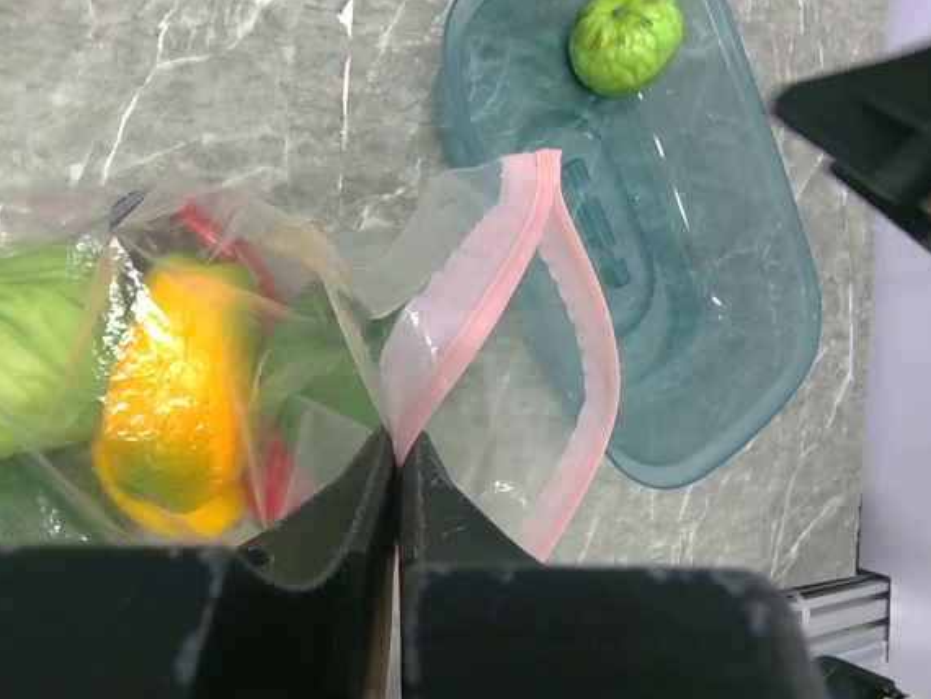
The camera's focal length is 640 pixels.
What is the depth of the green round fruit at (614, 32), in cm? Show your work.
Real span ≈ 7.1 cm
Opposite edges: (579, 15), (671, 61)
Span in pixels = √((671 − 579)² + (61 − 15)²) = 103 px
Distance from the camera = focal length × real span / span in pixels = 640 × 7.1 / 103 = 44.1 cm
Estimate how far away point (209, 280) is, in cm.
27.2
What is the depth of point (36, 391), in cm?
25.1
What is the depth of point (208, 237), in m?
0.344
